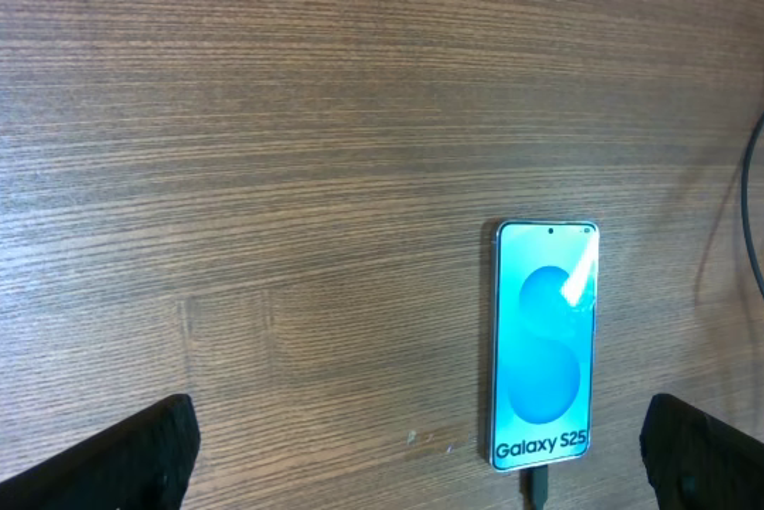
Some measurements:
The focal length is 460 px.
Operator: Where should a robot be, left or right of the phone, to pull it away from the side edge of the picture it's nearest?
Robot: left
Operator: To centre the phone in the photo, should the camera be panned right or left?
Robot: right
